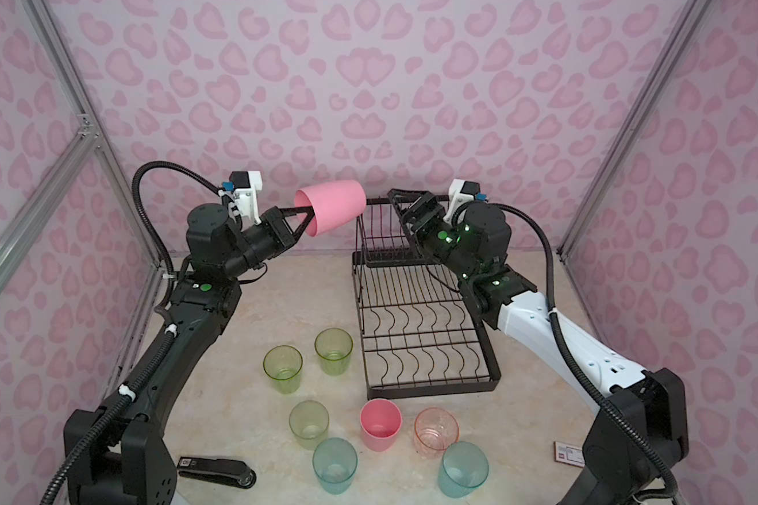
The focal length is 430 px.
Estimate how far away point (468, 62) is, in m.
0.880
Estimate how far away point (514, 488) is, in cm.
83.2
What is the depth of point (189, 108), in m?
0.945
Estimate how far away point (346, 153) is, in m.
1.036
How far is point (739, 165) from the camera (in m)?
0.737
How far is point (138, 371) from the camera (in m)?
0.492
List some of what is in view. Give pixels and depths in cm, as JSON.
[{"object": "yellow-green cup", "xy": [308, 425], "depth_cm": 89.8}, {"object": "orange translucent cup", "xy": [435, 428], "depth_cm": 89.6}]
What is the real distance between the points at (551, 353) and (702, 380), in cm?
52.0
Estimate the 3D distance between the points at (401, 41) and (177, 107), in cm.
49.2
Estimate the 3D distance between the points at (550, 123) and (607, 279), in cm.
42.8
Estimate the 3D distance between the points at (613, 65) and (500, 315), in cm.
65.9
